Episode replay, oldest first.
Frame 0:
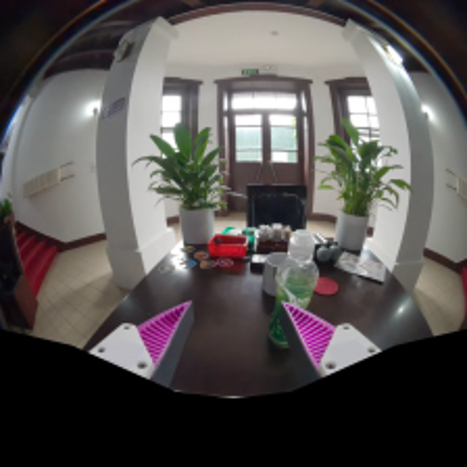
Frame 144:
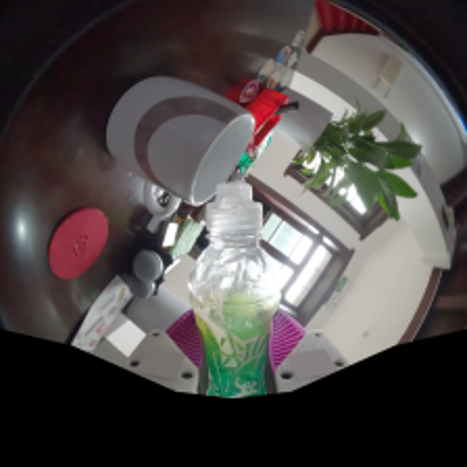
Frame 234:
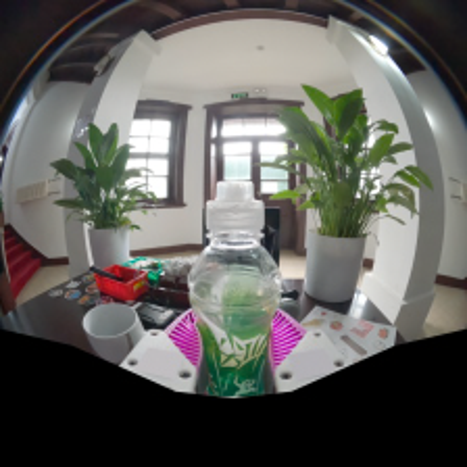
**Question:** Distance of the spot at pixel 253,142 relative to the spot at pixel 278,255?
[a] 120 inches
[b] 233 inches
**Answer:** a

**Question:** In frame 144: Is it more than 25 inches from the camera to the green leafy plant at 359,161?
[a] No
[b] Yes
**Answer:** a

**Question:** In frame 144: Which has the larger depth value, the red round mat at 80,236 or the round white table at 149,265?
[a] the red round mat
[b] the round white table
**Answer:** b

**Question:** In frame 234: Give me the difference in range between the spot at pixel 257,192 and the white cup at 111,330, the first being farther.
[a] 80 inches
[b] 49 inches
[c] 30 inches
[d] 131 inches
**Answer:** d

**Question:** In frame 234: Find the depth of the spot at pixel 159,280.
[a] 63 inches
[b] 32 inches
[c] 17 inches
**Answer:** c

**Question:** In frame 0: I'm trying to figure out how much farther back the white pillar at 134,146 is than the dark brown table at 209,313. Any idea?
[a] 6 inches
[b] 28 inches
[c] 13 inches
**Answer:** b

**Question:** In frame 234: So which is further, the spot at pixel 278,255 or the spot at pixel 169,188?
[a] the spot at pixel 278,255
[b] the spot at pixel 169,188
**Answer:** b

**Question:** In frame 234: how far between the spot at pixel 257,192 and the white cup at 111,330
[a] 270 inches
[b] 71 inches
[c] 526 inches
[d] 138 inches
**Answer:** d

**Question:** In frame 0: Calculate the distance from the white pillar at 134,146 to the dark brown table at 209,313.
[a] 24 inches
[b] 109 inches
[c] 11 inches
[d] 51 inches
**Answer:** d

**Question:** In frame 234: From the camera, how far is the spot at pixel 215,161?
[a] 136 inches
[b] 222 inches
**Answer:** a

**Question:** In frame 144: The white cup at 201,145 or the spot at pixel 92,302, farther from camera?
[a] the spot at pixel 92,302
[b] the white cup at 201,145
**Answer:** a

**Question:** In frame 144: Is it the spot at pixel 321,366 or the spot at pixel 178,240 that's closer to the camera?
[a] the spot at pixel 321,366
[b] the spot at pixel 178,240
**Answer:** a

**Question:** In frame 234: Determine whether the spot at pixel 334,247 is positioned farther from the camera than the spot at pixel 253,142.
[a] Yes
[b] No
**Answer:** b

